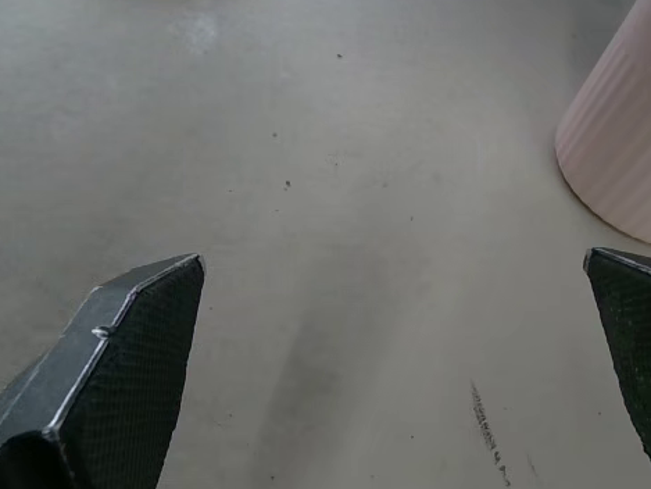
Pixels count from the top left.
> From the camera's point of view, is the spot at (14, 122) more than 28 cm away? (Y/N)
N
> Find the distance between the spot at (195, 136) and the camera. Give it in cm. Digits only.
19.4
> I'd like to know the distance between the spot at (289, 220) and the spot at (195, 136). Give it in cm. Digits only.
4.8
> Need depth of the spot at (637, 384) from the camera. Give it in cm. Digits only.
8.5
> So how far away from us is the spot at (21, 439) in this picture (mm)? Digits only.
59
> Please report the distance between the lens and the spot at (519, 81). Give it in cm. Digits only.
23.5
